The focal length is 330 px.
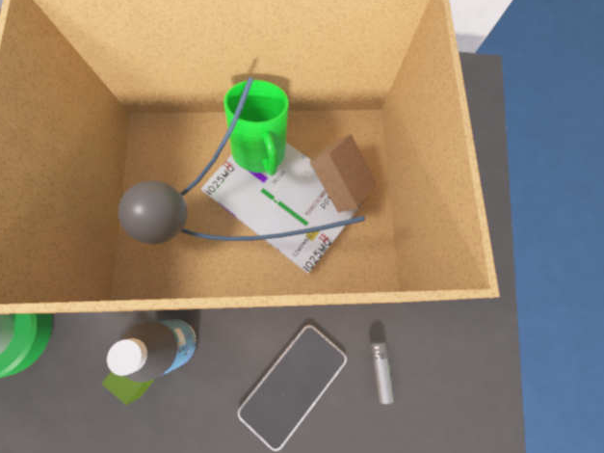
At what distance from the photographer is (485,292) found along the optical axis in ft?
0.80

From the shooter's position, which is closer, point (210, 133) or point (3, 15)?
point (3, 15)

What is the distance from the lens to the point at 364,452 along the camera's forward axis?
0.41m

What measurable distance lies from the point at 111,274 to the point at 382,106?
0.46 metres

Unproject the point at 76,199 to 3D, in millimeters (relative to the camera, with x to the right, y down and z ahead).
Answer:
(-257, -30, 379)

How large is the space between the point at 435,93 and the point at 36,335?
1.753 ft

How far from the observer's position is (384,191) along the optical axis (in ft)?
1.61

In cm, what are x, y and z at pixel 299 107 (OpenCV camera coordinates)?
(-0.5, -18.2, 50.9)

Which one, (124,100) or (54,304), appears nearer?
(54,304)

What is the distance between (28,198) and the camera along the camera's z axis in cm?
31.0

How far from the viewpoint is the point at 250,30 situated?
1.199 ft

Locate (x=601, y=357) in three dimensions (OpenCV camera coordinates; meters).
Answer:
(0.972, 0.423, 1.079)

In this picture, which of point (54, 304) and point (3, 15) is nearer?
point (54, 304)

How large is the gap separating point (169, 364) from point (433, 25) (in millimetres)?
432

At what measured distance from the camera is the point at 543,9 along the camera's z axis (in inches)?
55.38

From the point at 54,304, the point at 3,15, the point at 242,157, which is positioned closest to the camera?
the point at 54,304

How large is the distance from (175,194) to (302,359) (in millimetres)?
257

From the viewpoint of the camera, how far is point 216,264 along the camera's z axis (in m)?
0.46

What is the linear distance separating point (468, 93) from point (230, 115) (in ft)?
1.29

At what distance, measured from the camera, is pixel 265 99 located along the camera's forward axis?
17.27 inches

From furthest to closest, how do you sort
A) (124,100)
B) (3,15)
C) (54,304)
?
(124,100)
(3,15)
(54,304)

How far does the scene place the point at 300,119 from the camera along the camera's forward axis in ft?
1.69

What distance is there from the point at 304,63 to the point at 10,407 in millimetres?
566
